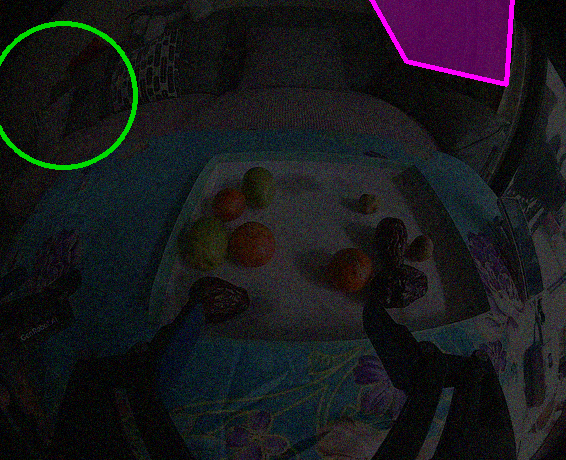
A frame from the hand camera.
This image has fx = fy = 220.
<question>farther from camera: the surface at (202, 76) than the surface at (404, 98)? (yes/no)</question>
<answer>yes</answer>
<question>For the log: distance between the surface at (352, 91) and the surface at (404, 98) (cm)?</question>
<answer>22.0 centimeters</answer>
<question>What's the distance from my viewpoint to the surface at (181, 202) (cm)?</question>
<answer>25.0 centimeters</answer>
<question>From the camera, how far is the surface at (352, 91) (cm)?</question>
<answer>68.5 centimeters</answer>
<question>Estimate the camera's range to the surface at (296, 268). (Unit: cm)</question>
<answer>19.0 centimeters</answer>
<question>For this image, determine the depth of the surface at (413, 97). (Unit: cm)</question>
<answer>53.1 centimeters</answer>
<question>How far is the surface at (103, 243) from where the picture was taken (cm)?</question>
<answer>20.6 centimeters</answer>
